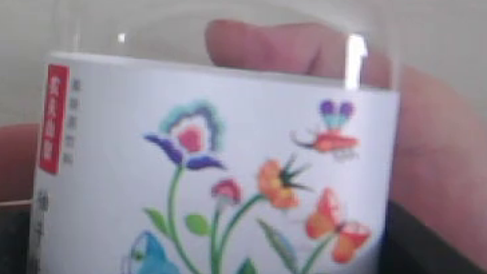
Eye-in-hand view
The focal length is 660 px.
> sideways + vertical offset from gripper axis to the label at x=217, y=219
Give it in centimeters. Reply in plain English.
0.2 centimeters to the right and 2.6 centimeters up in the tool frame.
